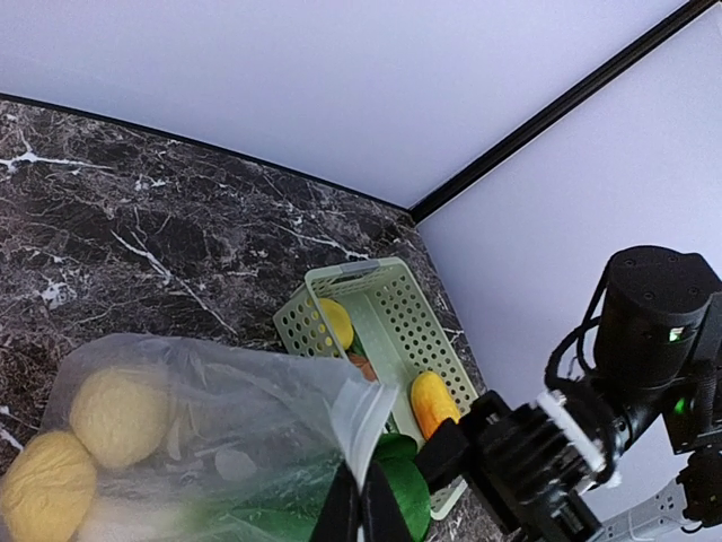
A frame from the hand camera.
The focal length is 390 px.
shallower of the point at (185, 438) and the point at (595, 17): The point at (185, 438)
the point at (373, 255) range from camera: 67.0 centimeters
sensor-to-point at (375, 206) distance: 77.4 centimeters
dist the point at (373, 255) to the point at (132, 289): 42.3 centimeters
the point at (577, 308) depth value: 68.4 centimeters
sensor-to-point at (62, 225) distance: 30.0 centimeters
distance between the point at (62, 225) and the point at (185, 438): 24.1 centimeters
